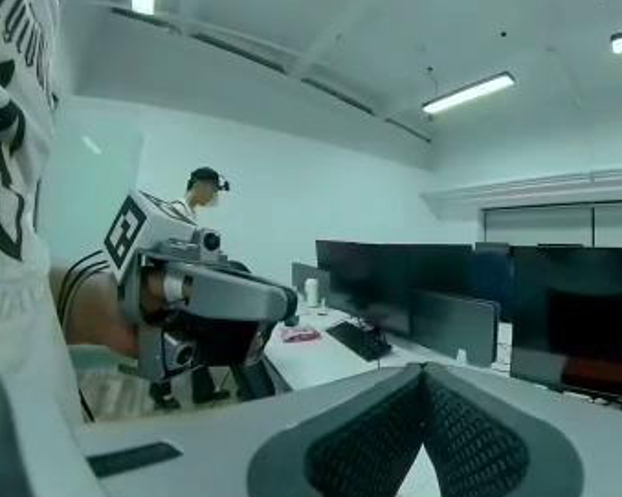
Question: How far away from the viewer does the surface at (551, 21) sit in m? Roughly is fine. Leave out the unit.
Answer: 1.5

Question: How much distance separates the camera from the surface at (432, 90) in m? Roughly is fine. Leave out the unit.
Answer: 3.2

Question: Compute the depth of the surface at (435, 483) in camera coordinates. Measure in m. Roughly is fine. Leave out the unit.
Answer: 0.4

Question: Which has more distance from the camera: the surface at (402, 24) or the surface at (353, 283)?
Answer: surface at (402, 24)

